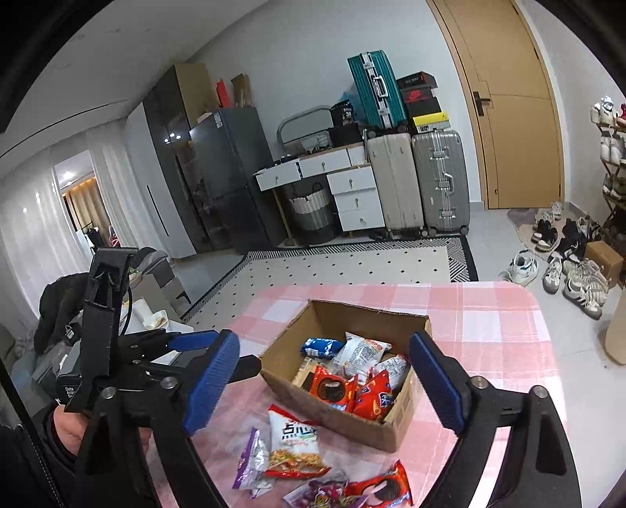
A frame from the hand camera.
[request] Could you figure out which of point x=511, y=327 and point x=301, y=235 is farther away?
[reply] Point x=301, y=235
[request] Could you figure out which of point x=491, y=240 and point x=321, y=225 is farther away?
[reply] Point x=321, y=225
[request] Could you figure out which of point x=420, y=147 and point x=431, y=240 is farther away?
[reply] Point x=431, y=240
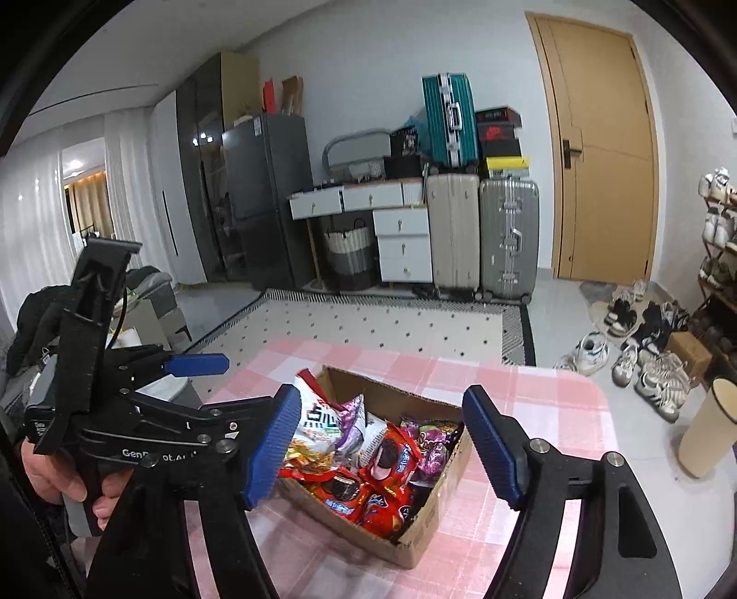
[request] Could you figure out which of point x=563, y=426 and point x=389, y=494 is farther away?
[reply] Point x=563, y=426
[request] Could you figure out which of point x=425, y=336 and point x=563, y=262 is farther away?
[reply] Point x=563, y=262
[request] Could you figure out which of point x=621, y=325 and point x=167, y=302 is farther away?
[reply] Point x=167, y=302
